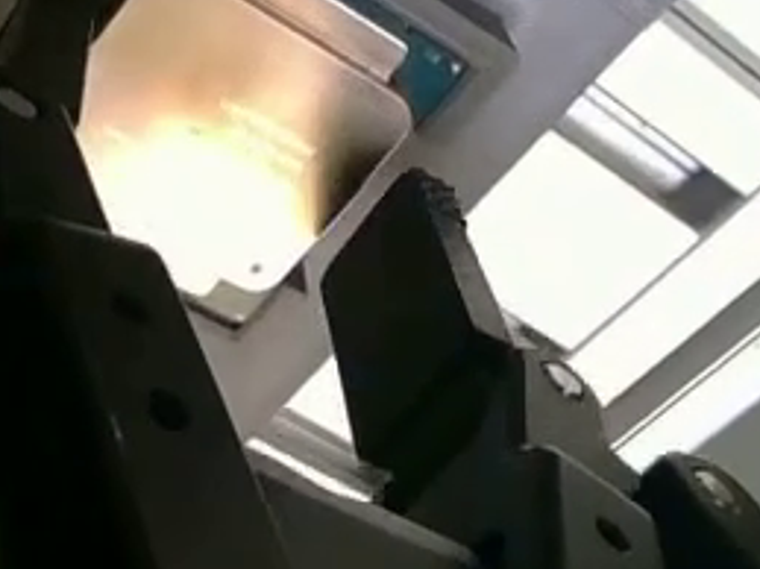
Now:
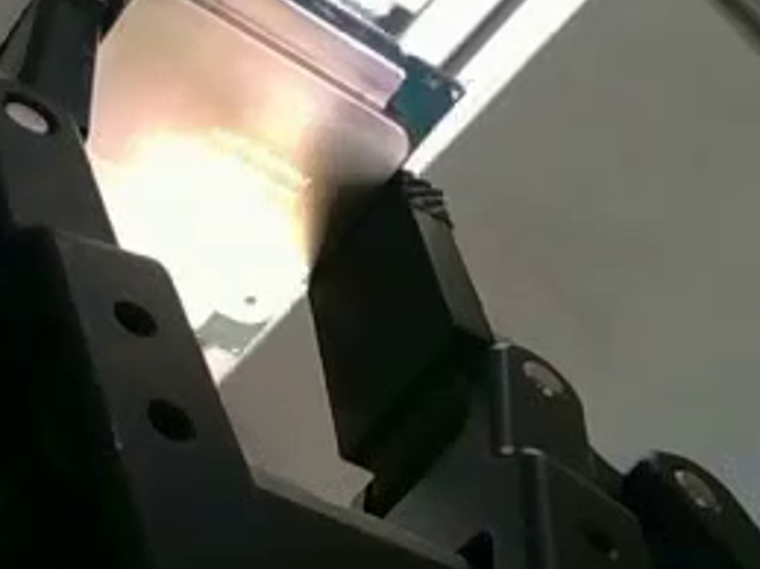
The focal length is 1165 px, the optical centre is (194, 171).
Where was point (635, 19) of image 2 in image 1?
hidden
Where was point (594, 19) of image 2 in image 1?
hidden
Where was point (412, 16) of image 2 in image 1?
[564, 350]
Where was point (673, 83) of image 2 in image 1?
hidden
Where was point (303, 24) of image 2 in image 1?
moved
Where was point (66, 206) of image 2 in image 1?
on the gripper
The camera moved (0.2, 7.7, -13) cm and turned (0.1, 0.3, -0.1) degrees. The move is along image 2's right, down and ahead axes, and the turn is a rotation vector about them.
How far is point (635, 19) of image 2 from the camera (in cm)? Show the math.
Match in image 1: hidden, so can't triangulate
Depth by eye ≈ 122.5 cm
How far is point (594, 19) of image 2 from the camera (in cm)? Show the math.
Match in image 1: hidden, so can't triangulate
Depth by eye ≈ 122.5 cm
